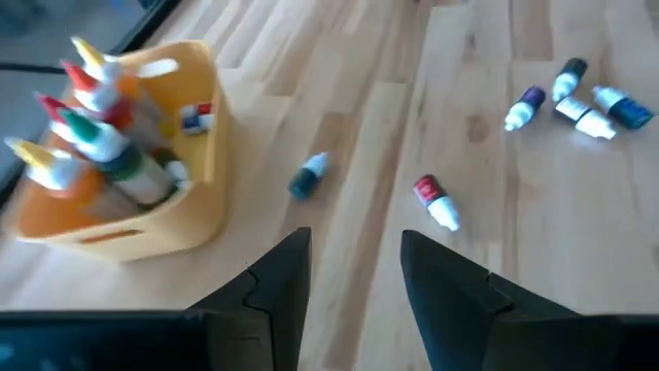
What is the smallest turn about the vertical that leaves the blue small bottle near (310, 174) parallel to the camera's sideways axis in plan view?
56°

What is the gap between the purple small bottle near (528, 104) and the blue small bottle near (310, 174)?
16.1 centimetres

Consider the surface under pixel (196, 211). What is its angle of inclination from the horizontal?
80°

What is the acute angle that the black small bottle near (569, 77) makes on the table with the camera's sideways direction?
54°

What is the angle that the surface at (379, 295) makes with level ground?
0°

